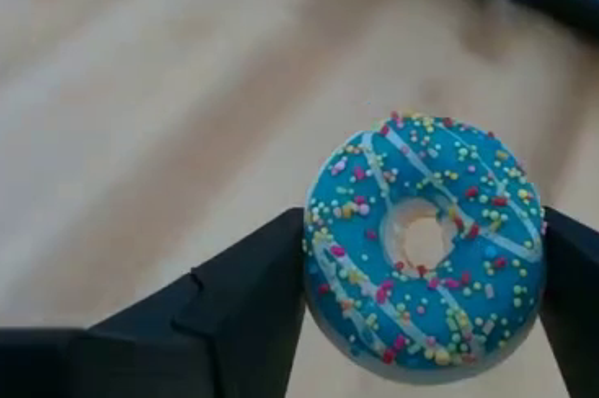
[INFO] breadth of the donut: 40 millimetres
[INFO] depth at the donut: 80 millimetres
